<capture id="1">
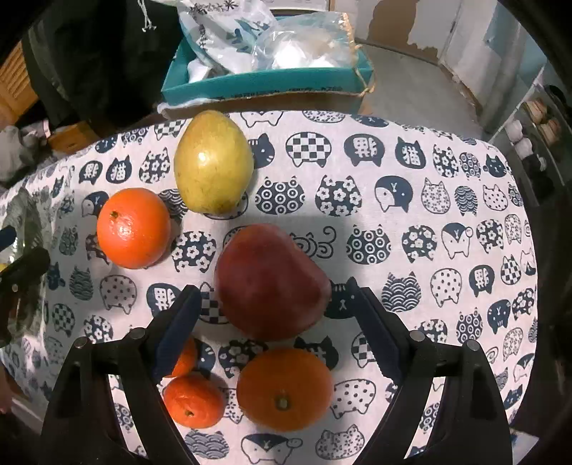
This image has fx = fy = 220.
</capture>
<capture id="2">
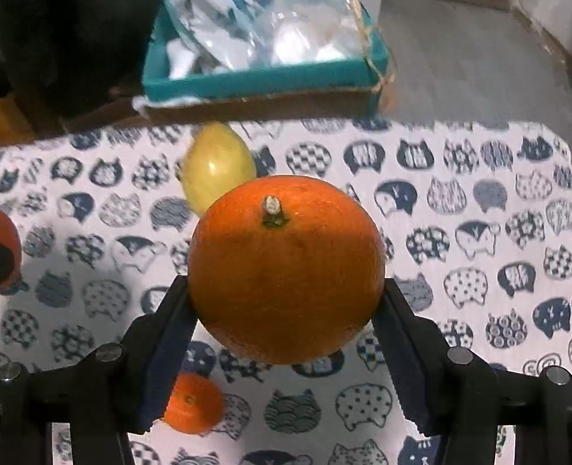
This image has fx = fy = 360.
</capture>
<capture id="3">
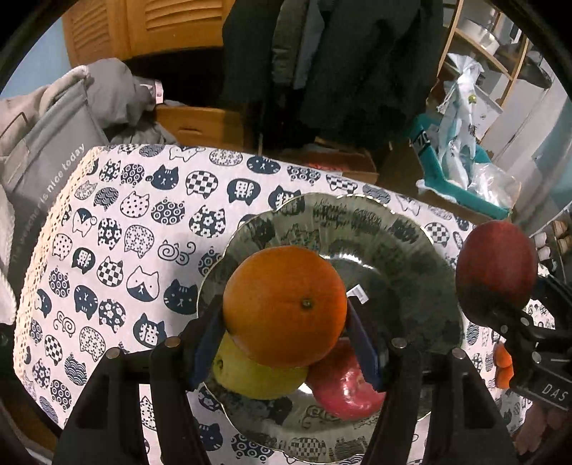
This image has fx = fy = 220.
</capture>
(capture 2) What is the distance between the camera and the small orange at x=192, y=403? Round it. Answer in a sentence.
It's roughly 21 centimeters from the lens.

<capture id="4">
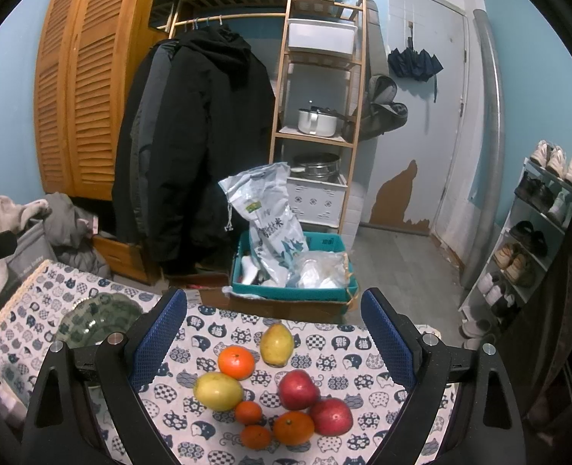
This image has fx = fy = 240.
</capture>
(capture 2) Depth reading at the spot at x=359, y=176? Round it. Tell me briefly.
Somewhere near 32 centimeters.

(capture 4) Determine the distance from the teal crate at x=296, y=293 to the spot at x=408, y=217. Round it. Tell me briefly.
Best guess: 148 centimeters.

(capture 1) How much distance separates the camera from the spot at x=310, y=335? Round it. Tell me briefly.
16 centimeters.

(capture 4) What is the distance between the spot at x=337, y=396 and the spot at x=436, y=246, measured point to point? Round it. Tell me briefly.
Close to 169 centimeters.

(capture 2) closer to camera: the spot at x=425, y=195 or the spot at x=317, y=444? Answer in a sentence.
The spot at x=317, y=444 sits closer.

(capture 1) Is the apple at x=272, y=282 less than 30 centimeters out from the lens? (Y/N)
Y.

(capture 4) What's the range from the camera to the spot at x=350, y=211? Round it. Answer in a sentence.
That's 120 centimeters.

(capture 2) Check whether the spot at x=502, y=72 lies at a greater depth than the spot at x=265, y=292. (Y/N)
Y.

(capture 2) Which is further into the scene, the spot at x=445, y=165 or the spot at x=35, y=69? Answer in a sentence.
The spot at x=35, y=69 is farther.

